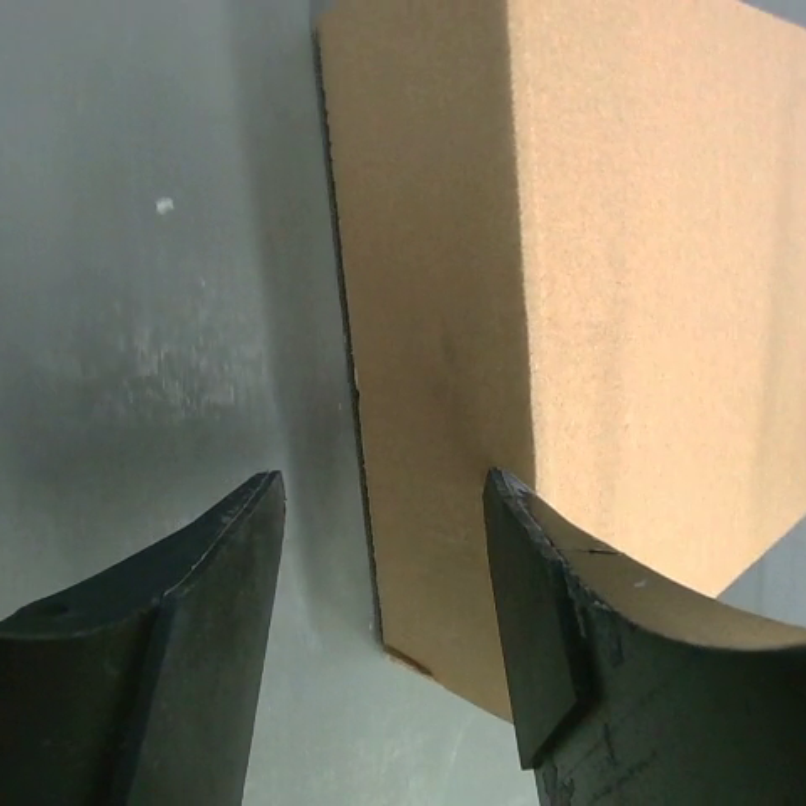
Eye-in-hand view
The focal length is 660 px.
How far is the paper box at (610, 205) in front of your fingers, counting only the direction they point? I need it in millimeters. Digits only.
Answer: 54
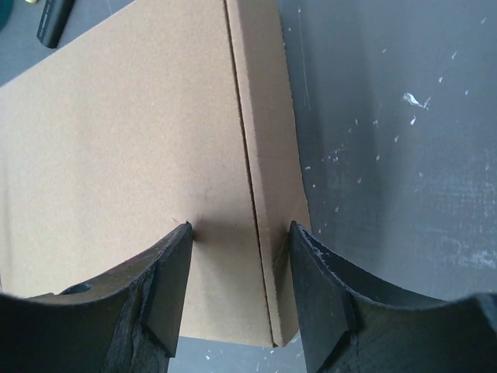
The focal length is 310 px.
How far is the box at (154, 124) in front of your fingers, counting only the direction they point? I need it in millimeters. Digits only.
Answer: 51
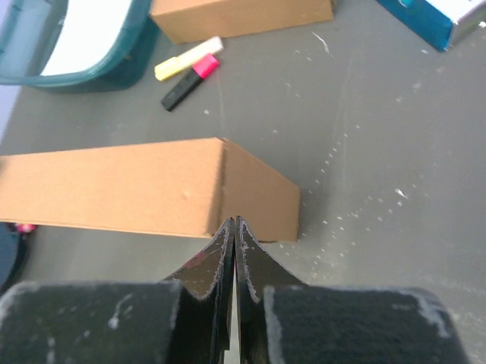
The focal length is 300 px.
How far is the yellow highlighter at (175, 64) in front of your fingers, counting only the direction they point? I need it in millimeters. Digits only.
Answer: 357
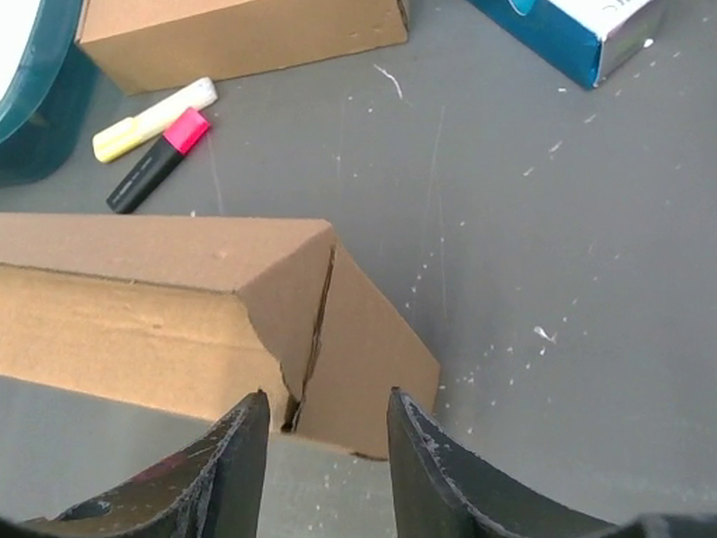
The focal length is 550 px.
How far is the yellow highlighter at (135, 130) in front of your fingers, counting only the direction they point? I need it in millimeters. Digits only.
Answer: 339
